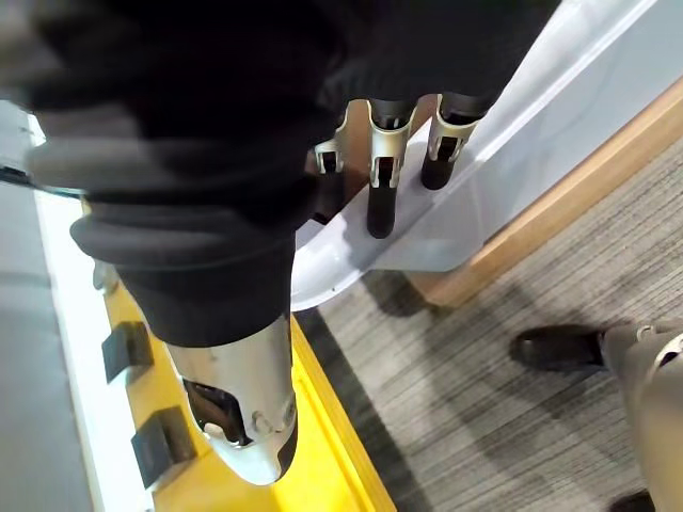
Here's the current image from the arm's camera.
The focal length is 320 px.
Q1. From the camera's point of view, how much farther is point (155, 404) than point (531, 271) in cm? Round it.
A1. That's about 9 centimeters.

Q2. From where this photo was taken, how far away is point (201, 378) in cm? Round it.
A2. I'd say 7 centimeters.

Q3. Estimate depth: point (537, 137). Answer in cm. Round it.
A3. Roughly 21 centimeters.

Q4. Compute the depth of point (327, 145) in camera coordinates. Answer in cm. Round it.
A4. 12 centimeters, roughly.

